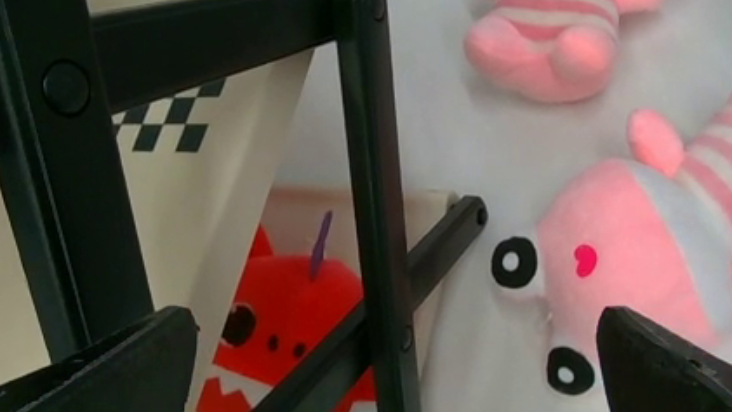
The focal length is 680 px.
(1) Is the pale pink plush animal @ (668,230) located at the right of the gripper, in this picture? Reply YES or NO.
Solution: YES
(2) How far forward, along the gripper's axis, is the pale pink plush animal @ (668,230) from the tips of the jaws? Reply in plain English.
Solution: 0.127 meters.
